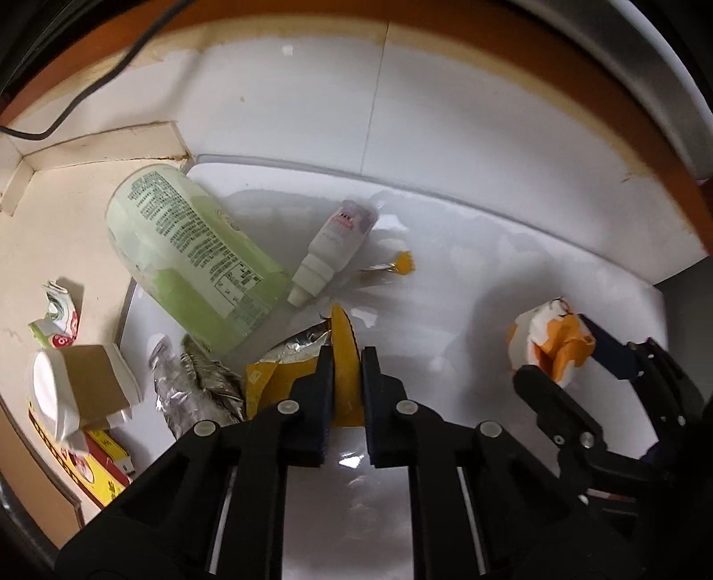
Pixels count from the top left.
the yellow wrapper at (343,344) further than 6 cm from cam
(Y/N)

Y

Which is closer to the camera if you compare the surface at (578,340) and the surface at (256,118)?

surface at (578,340)

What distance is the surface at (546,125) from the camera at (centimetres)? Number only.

11.1

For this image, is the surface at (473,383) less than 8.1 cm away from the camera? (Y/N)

N

